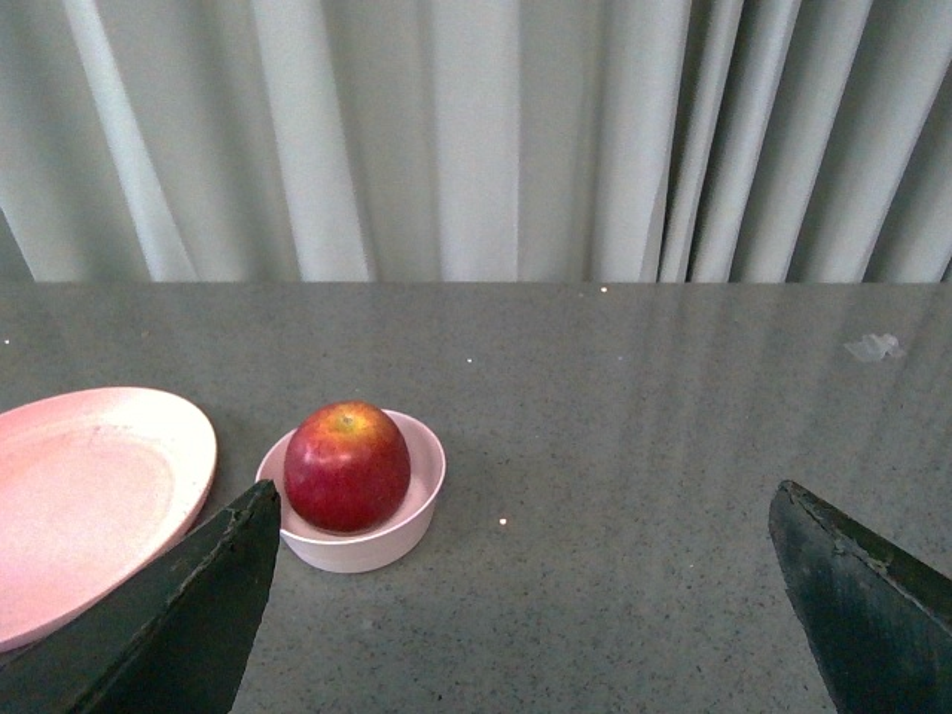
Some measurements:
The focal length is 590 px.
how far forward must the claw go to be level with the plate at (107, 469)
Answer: 26.3 cm.
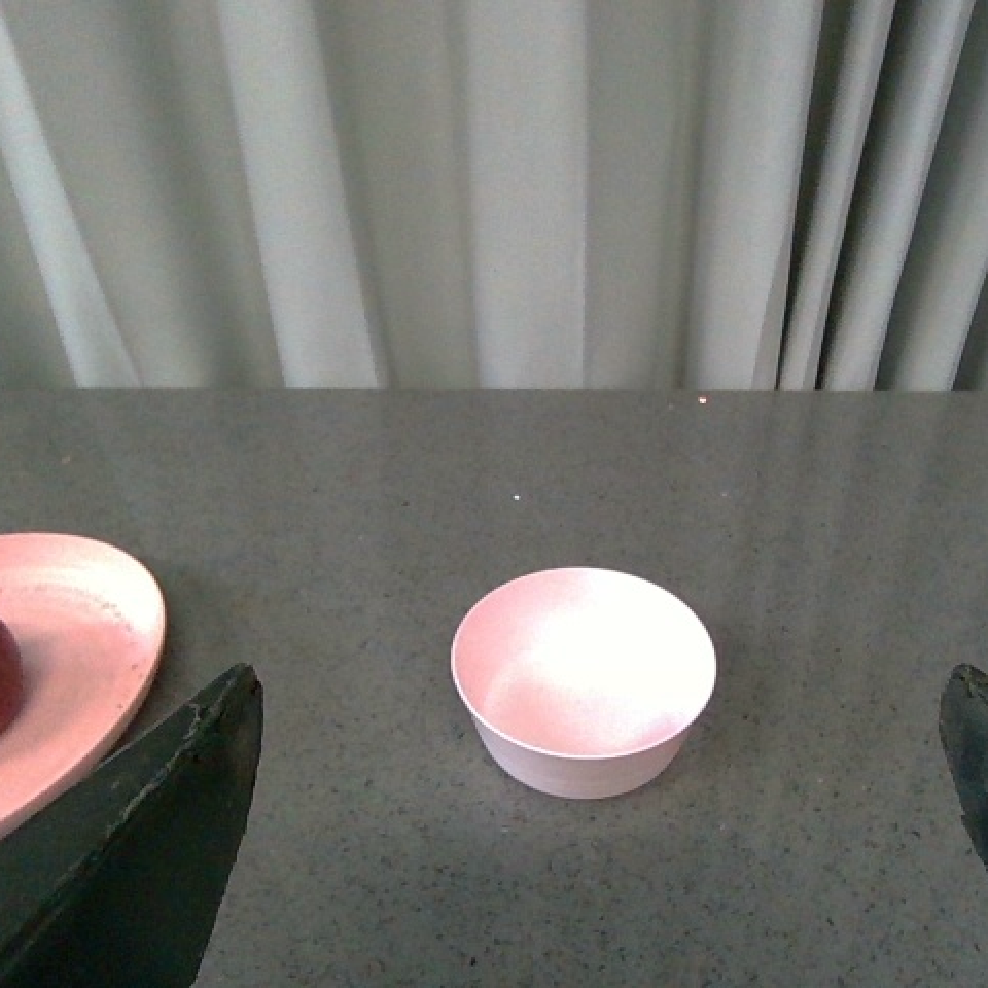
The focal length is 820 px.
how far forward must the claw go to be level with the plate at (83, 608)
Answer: 29.3 cm.
